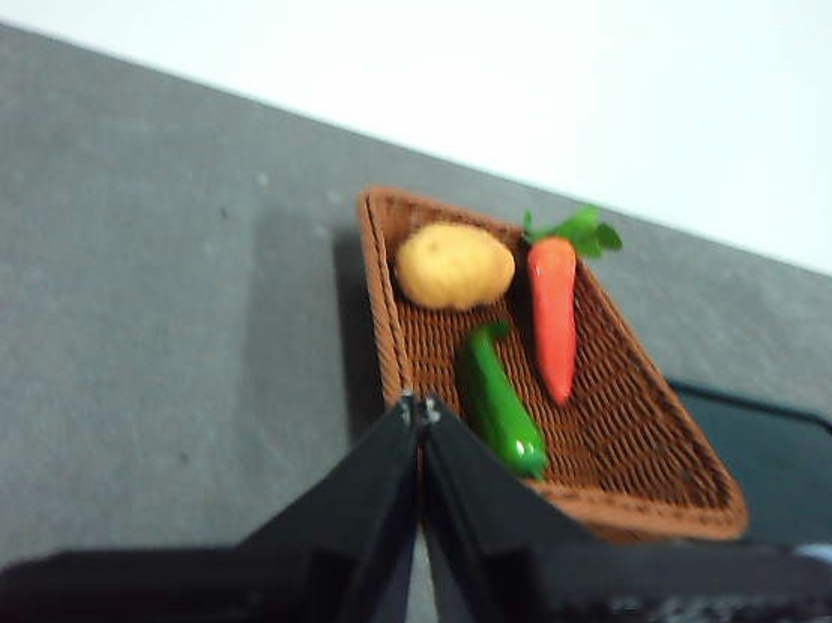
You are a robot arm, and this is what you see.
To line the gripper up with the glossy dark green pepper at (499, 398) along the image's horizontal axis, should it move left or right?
right

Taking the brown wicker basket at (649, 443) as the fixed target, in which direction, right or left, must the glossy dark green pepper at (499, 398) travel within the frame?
right

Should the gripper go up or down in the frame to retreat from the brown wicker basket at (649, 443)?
up

